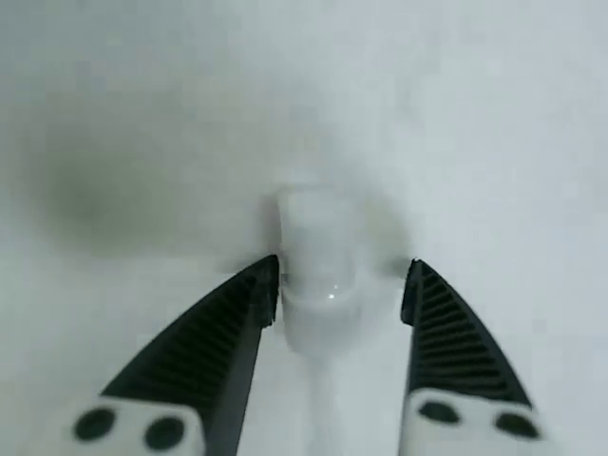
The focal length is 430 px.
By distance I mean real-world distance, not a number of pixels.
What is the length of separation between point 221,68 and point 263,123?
0.017m

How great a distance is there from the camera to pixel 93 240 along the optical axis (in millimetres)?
131

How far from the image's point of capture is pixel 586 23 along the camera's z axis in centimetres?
11.0

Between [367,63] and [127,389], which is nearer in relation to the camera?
[127,389]

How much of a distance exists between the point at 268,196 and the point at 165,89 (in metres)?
0.039

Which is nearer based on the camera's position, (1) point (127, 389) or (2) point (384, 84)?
(1) point (127, 389)

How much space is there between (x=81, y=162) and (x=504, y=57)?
0.119 metres

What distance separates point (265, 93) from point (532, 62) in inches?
2.80

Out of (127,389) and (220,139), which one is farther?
(220,139)

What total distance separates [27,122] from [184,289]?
6.4cm

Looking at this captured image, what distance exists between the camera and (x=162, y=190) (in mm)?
125

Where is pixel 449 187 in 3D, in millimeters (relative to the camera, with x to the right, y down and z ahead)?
(41, -12, 129)

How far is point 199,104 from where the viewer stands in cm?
11.5

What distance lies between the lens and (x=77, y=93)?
0.113 meters

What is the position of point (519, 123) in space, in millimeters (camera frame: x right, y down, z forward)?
(58, -30, 121)

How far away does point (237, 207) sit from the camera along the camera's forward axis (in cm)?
12.8

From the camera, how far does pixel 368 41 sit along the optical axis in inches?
4.32

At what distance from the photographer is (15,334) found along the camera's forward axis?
0.144 meters

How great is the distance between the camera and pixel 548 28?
0.110 meters

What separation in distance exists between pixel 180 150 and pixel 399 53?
0.212ft

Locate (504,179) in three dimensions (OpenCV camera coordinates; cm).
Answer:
(5.7, -1.5, 12.8)
